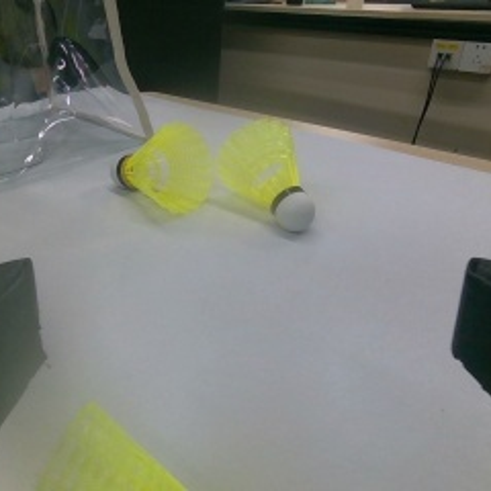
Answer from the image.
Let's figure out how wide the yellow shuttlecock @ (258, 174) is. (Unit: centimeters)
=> The yellow shuttlecock @ (258, 174): about 4.7 cm.
